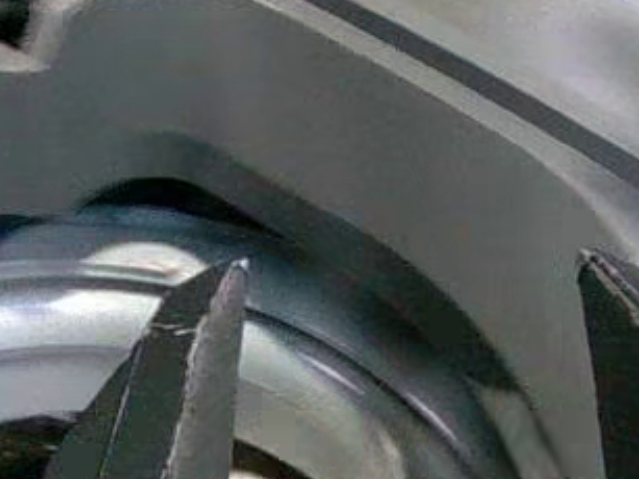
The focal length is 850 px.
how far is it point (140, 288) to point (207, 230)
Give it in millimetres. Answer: The distance is about 45mm.
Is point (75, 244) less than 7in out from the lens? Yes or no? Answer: no
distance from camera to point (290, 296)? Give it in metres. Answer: 0.383m, roughly.
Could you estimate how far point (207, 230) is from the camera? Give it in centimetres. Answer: Close to 38.4cm.
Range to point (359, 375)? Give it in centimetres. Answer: Somewhere near 39.4cm.
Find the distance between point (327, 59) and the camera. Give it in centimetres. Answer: Around 29.2cm.
